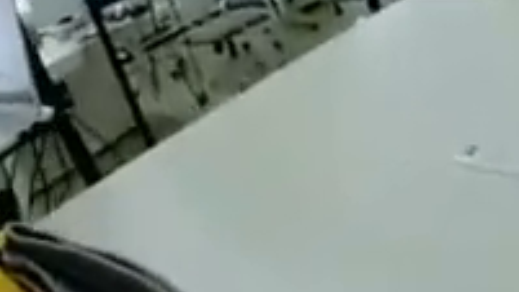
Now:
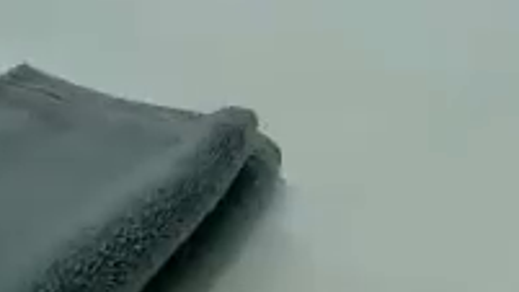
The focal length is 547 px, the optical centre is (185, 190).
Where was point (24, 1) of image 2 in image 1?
[265, 240]
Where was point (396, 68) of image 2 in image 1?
out of view
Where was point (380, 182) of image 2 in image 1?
out of view
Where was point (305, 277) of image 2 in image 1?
out of view
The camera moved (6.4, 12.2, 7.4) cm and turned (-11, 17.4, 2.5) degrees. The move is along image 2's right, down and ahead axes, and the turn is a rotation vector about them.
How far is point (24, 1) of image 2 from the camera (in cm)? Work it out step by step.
Match in image 1: (265, 240)
Lens distortion: too large to triangulate
Depth ≈ 47.7 cm
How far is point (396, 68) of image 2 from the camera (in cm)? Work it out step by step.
Match in image 1: out of view, so can't triangulate
Depth ≈ 26.7 cm
